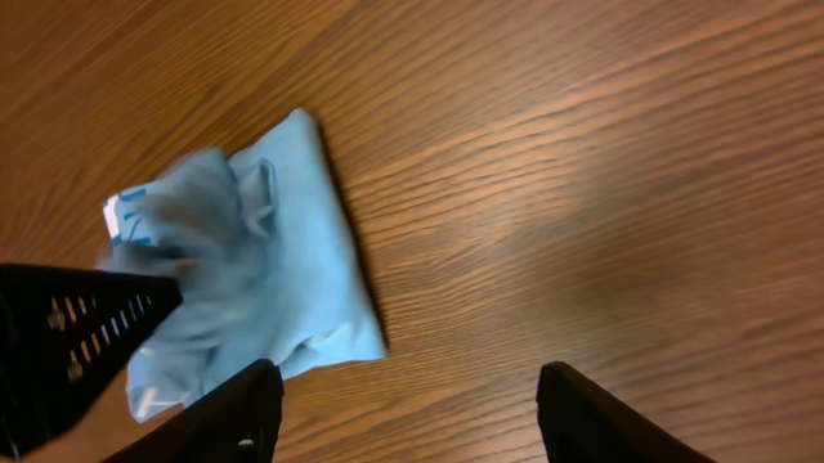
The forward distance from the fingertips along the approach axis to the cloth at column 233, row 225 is 211 millimeters.
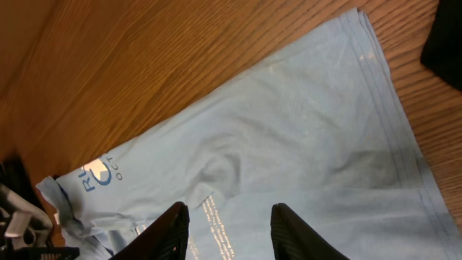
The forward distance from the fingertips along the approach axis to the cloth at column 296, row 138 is 164 millimeters.
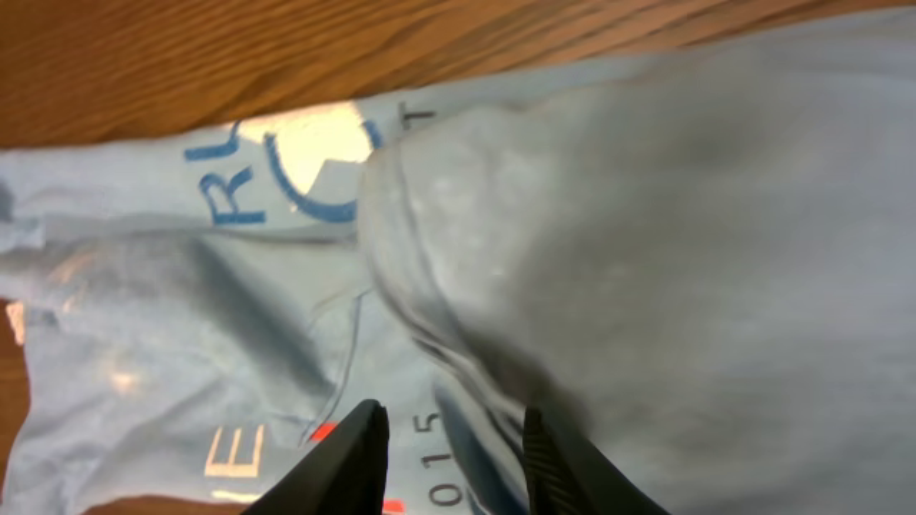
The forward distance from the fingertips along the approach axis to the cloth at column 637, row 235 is 80 millimeters.
